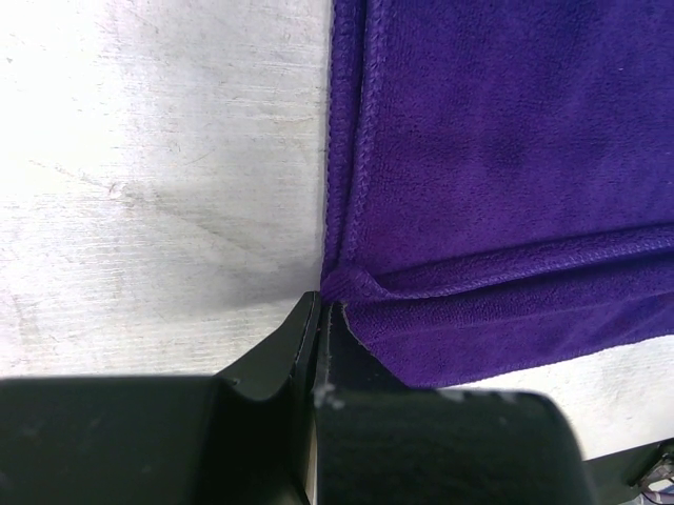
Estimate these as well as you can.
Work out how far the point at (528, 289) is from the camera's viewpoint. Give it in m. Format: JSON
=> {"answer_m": 0.177}
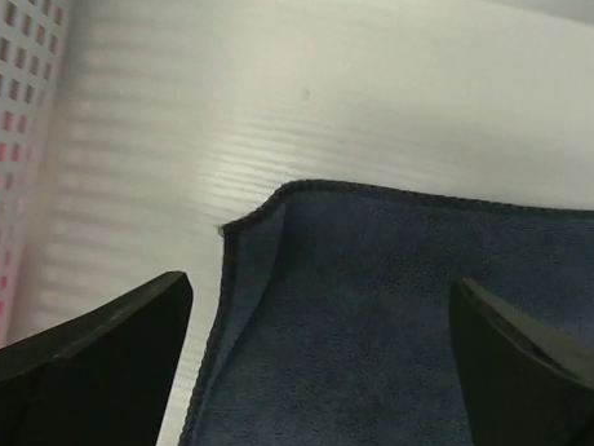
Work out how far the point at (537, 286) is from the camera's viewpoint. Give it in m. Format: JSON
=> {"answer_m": 0.207}
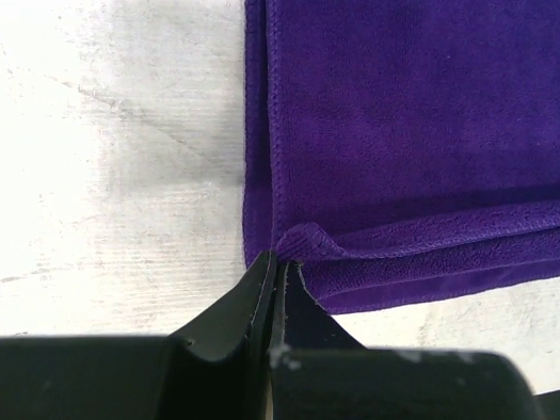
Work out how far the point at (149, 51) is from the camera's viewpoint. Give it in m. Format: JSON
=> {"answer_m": 0.173}
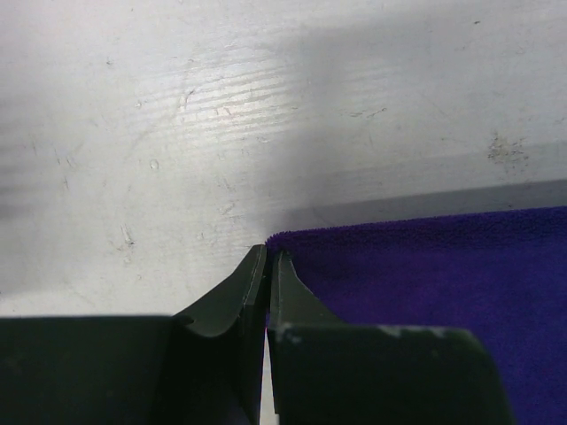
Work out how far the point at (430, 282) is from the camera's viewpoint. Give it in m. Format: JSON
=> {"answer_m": 0.178}
